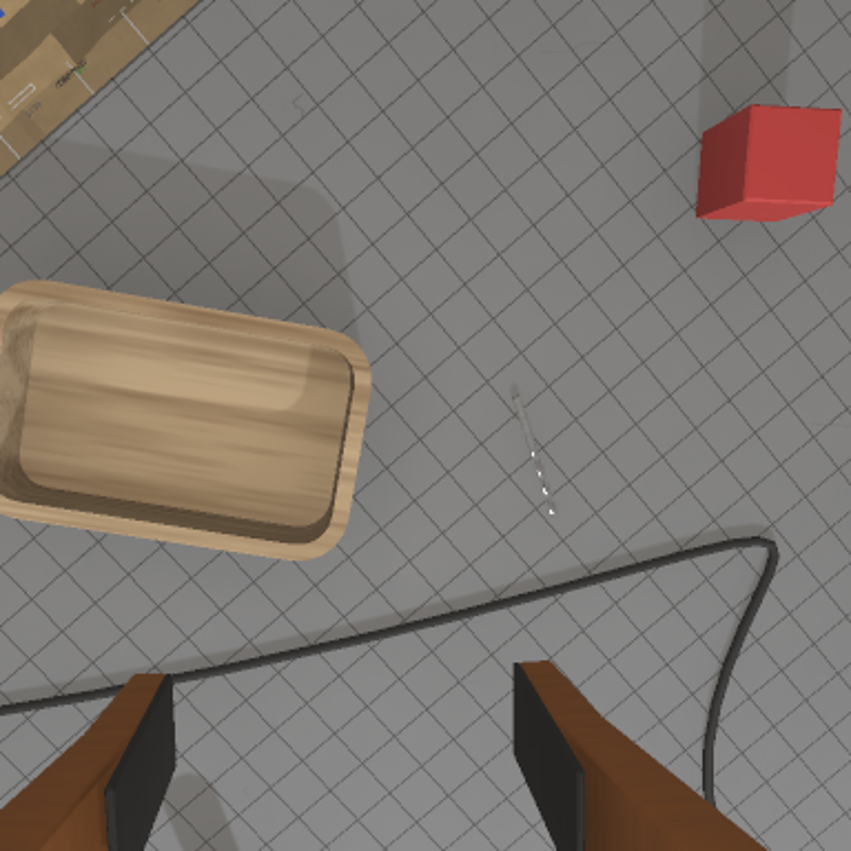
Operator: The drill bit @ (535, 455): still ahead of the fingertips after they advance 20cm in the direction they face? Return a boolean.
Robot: false
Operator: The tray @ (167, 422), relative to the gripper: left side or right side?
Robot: left
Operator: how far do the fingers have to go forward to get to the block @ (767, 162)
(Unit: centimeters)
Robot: 11.0cm
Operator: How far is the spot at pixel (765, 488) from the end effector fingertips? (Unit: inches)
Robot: 8.5in
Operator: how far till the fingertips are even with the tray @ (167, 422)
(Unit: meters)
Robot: 0.131m
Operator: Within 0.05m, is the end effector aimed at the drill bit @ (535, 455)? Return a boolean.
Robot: false
